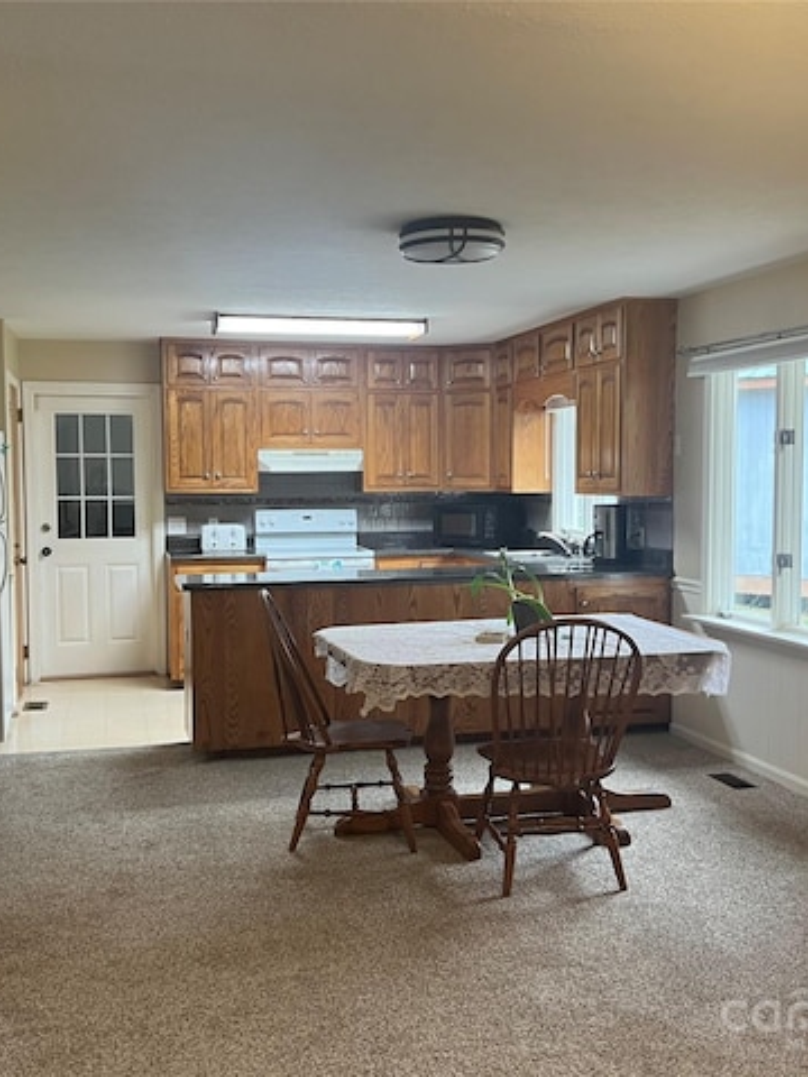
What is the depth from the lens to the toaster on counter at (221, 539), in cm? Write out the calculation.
Edges: (199, 538), (248, 538)
Physical size across the line of sight ≈ 32.7 cm
Size in pixels = 248 - 199 = 49 px
Focal length ≈ 1030 px
Distance = focal length × physical size / size in pixels = 1030 × 32.7 / 49 = 687.4 cm
